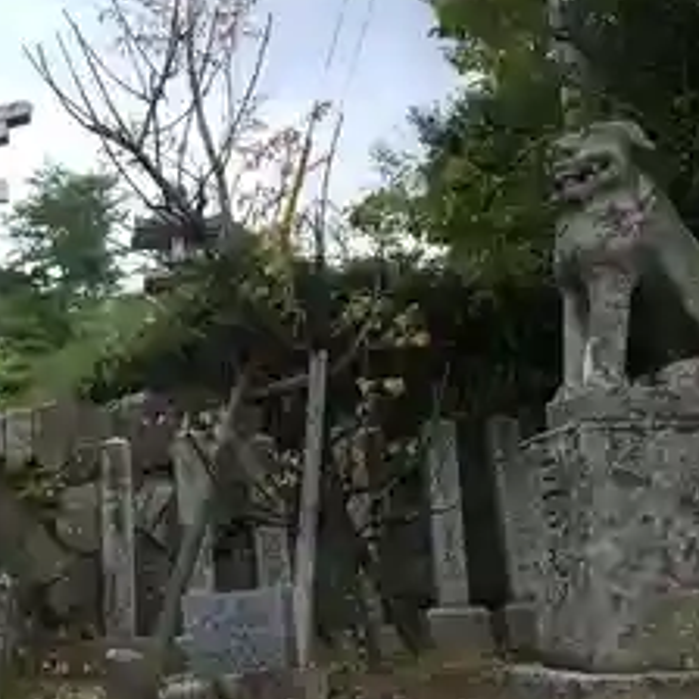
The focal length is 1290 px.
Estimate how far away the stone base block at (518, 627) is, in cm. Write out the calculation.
Endpoints: (517, 602), (520, 658)
Physical size ≈ 39.0 cm
Apparent size = √((520 − 517)² + (658 − 602)²) = 56 px
Depth = focal length × physical size / apparent size = 1290 × 39.0 / 56 = 898.4 cm
